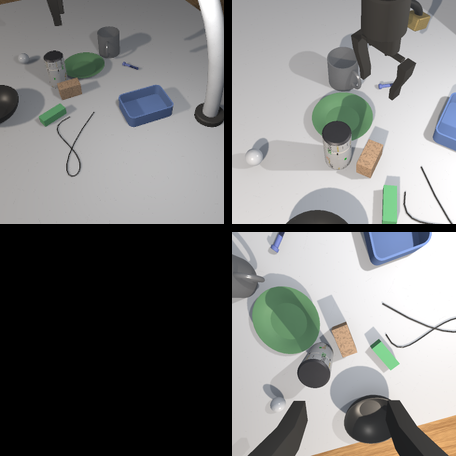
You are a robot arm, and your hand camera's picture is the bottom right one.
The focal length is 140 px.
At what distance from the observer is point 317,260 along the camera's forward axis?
32.7cm

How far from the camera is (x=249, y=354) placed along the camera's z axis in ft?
1.281

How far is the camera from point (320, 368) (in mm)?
271

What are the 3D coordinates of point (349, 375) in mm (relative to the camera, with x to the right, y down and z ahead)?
(17, 94, 413)

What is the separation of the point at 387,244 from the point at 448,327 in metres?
0.259

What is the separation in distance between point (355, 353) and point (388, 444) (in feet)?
4.608

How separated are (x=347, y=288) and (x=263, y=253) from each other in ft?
0.653

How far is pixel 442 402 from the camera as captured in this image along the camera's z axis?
0.447 m

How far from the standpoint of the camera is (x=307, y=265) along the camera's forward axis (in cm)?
33.0

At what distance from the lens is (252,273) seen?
0.320 meters

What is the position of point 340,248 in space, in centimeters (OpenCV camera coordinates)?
(-0.9, -21.0, 32.1)

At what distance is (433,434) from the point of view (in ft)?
4.271

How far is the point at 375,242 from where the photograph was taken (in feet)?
1.038

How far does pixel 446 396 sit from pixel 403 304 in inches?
13.06

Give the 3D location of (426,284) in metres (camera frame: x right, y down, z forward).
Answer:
(0.197, -0.142, 0.345)

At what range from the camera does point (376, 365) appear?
0.404 metres

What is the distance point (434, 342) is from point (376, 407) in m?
0.260
